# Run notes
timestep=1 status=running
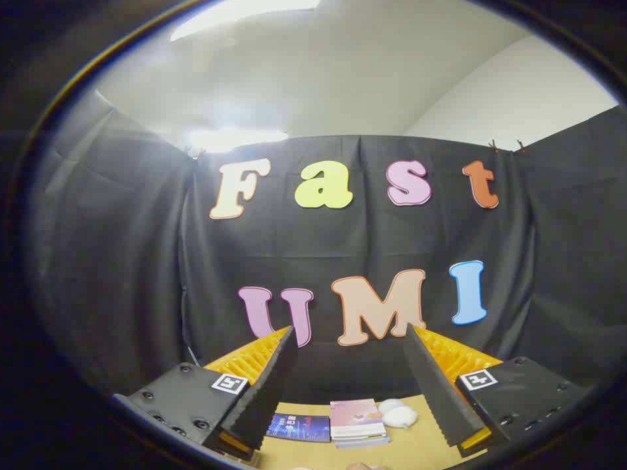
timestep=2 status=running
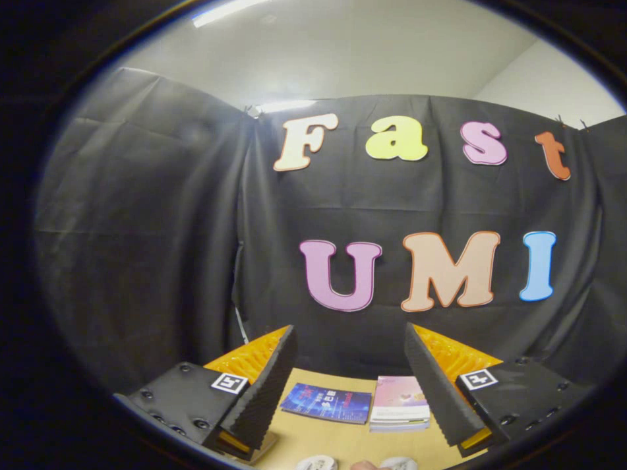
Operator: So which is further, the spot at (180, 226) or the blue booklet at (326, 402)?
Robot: spot at (180, 226)
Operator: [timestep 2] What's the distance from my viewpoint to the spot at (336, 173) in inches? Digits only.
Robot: 32.2
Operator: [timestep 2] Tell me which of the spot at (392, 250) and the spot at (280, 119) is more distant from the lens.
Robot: spot at (280, 119)
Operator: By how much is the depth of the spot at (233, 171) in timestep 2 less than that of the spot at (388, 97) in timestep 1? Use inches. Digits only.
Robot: 30.7
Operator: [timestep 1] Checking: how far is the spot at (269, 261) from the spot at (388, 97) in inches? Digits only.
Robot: 84.5
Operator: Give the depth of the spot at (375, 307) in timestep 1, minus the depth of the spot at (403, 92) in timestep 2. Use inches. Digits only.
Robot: -6.2
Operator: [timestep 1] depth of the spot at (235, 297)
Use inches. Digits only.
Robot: 32.3
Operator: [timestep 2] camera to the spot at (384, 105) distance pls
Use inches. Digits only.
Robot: 32.1
